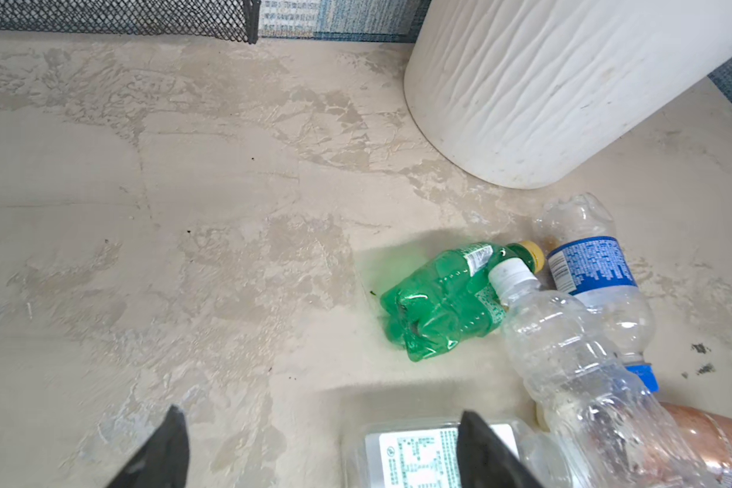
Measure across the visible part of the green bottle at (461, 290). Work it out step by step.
Real size ≈ 6.9 cm
Opposite edges: (438, 255), (489, 331)
Size in pixels = √((489 - 438)² + (331 - 255)²) = 92 px
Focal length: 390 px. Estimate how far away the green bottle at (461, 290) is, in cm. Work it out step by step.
Distance from the camera = focal length · real size / size in pixels = 390 · 6.9 / 92 = 29.2 cm
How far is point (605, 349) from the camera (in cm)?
26.0
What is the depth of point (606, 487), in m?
0.230
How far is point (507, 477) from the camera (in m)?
0.071
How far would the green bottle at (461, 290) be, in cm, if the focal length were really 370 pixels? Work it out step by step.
Distance from the camera = focal length · real size / size in pixels = 370 · 6.9 / 92 = 27.8 cm
